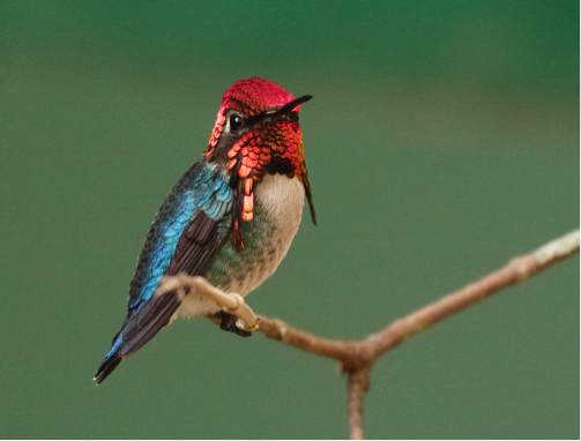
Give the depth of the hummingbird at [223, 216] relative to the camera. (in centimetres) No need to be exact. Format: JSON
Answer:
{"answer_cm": 15}
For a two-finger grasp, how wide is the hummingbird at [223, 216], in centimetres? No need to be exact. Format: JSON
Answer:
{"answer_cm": 2}
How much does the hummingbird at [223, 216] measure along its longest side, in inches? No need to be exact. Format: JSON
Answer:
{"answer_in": 2}
